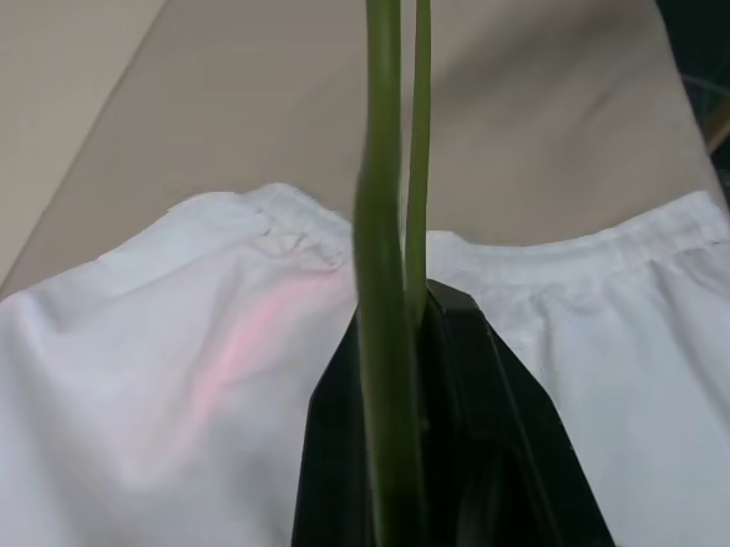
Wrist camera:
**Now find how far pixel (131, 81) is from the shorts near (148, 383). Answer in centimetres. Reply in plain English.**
The actual distance between the shorts near (148, 383) and pixel (131, 81) is close to 22.2 cm.

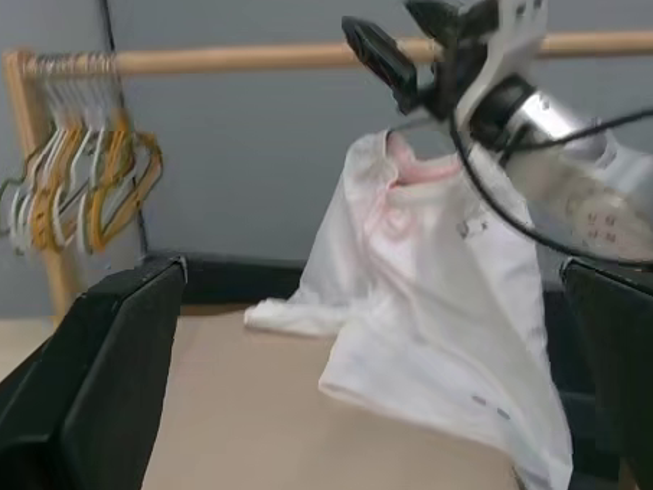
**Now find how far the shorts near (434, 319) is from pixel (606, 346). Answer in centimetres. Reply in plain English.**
The actual distance between pixel (606, 346) and the shorts near (434, 319) is close to 52.8 cm.

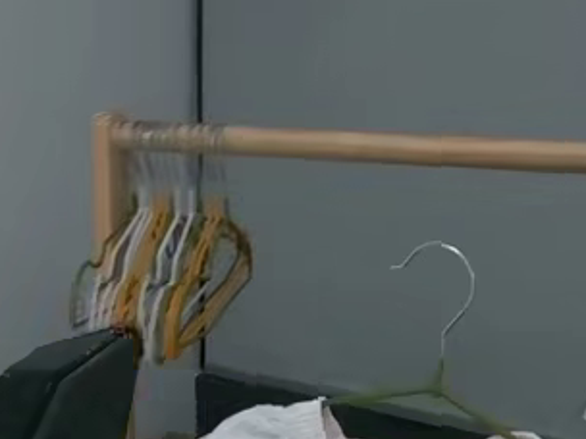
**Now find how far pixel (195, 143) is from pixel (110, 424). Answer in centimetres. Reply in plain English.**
The actual distance between pixel (110, 424) and pixel (195, 143) is close to 61.5 cm.

